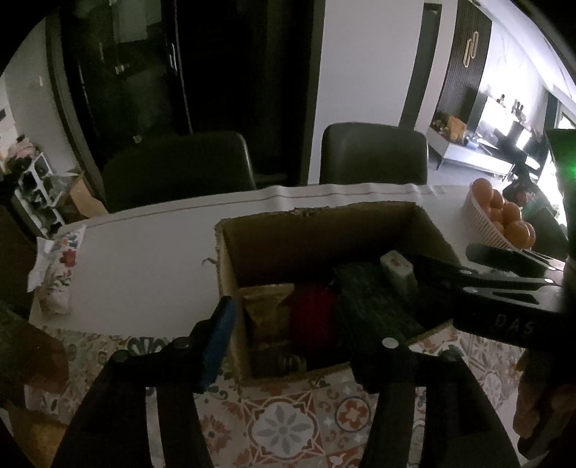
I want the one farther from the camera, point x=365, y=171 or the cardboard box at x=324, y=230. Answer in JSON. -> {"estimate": "point x=365, y=171"}
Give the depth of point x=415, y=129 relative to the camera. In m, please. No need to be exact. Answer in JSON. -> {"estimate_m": 2.22}
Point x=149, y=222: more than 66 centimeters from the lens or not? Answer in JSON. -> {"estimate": false}
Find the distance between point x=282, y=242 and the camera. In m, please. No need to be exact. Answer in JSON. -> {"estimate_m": 0.24}
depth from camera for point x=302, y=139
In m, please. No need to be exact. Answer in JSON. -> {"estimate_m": 1.22}
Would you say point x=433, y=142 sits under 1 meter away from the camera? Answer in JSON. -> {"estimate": false}
